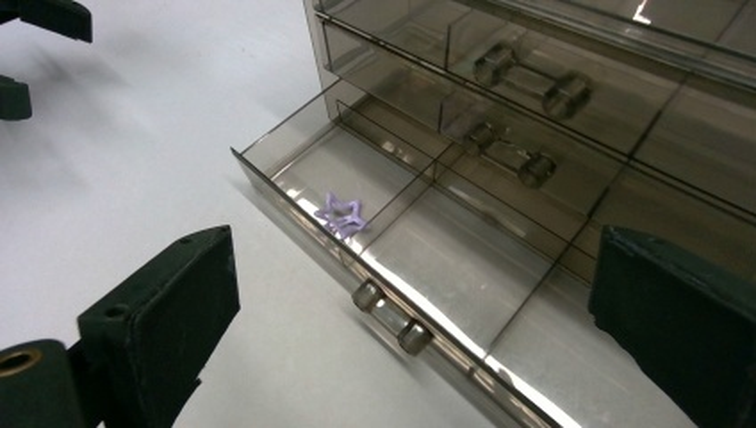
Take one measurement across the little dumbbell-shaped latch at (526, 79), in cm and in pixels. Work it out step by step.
Actual size ≈ 3.5 cm
Opposite edges: (478, 60), (587, 103)
Size in the image = √((587 - 478)² + (103 - 60)²) = 117 px
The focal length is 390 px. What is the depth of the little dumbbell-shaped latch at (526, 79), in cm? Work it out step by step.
Depth = focal length · actual size / size in the image = 390 · 3.5 / 117 = 11.7 cm
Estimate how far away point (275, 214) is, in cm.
20.6
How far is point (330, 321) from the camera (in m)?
0.17
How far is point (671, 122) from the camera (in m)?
0.10
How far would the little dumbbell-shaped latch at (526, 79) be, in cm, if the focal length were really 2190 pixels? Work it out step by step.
Depth = focal length · actual size / size in the image = 2190 · 3.5 / 117 = 65.5 cm
